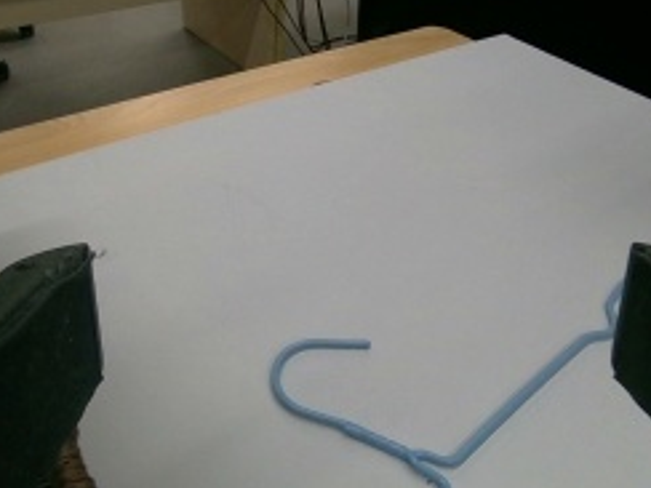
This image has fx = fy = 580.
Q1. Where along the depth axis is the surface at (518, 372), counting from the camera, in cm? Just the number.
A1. 31.9

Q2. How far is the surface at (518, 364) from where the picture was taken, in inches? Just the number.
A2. 12.7

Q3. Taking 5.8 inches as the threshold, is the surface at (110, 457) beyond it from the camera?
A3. yes

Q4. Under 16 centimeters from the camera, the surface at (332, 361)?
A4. no

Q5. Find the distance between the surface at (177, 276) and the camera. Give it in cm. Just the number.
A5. 34.6

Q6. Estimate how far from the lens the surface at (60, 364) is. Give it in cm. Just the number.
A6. 7.9

